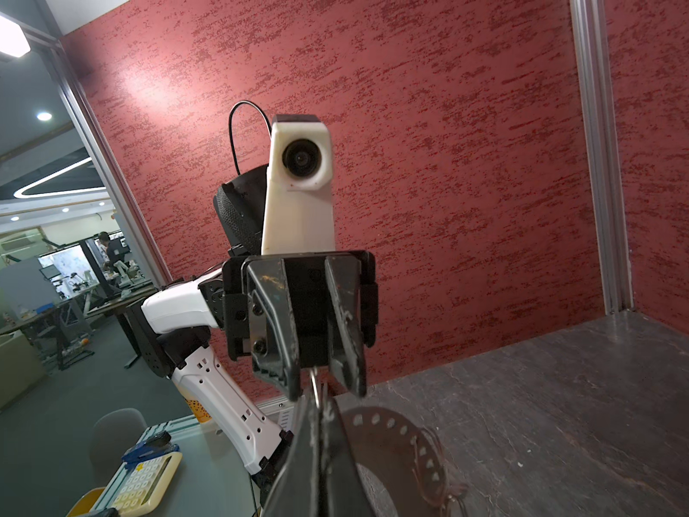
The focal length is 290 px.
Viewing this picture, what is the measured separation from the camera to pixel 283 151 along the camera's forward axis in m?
0.16

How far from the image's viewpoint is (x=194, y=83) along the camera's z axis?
585 millimetres

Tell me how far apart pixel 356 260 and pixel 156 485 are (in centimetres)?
76.8

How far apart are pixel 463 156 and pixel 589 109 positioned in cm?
24.8

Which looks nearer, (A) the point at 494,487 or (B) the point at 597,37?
(A) the point at 494,487

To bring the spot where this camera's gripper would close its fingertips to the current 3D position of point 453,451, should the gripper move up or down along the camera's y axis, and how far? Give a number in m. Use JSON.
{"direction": "down", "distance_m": 0.268}

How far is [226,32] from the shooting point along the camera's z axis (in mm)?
564

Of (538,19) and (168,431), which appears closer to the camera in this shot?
(538,19)

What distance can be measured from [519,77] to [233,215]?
0.66 m

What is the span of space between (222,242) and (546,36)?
0.79 metres

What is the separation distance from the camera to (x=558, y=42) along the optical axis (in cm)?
61.0

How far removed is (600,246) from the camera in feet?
2.38

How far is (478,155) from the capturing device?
661 mm

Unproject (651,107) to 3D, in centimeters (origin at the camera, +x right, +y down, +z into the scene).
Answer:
(53.2, -24.8, 55.7)

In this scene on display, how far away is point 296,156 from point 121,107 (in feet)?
2.23

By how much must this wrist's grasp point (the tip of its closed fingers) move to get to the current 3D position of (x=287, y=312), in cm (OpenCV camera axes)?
(-1.5, -2.6, 3.4)

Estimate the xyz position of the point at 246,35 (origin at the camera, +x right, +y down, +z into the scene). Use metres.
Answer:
(-0.203, -0.428, 0.568)

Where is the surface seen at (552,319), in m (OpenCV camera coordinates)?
(0.509, 0.140, 0.779)

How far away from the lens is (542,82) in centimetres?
62.9

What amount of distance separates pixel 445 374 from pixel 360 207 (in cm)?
41.2

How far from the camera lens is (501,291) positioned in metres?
0.75

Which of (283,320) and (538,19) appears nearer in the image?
(283,320)

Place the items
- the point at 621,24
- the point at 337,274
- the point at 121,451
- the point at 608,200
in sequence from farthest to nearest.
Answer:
the point at 121,451 > the point at 608,200 > the point at 621,24 > the point at 337,274

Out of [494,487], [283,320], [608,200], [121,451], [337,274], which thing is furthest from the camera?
[121,451]

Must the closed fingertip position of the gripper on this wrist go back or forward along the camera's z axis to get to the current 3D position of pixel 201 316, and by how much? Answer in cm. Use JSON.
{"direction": "forward", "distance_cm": 24.4}

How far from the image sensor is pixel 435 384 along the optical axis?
68.4 cm

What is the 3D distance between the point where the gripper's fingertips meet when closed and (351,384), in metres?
0.03
